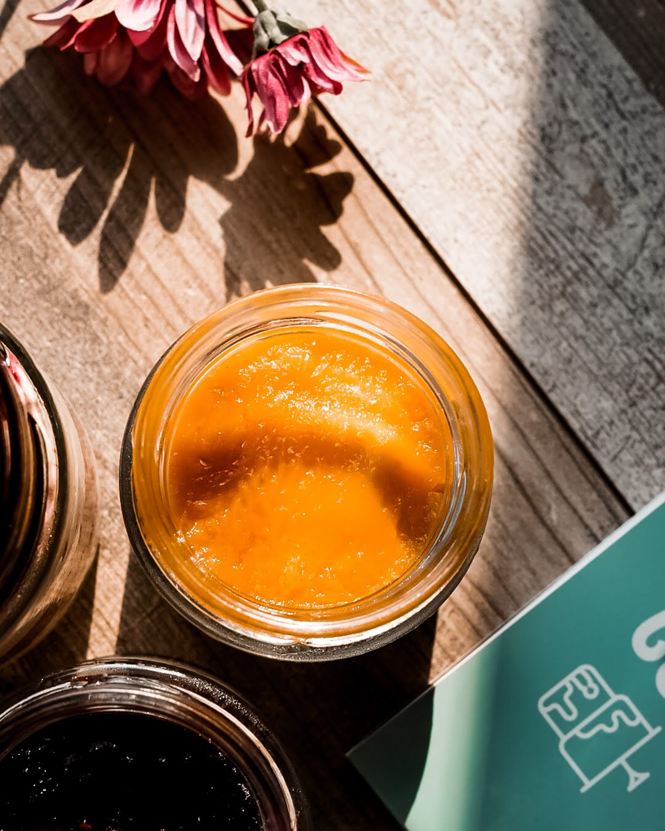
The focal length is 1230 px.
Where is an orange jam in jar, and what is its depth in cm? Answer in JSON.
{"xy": [306, 471], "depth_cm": 24.3}
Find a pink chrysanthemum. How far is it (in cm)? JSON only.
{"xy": [296, 75], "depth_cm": 25.7}
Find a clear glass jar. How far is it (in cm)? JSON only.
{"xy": [329, 620], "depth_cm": 24.0}
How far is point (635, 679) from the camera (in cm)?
26.7
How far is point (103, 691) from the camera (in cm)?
25.0
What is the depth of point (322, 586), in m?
0.242
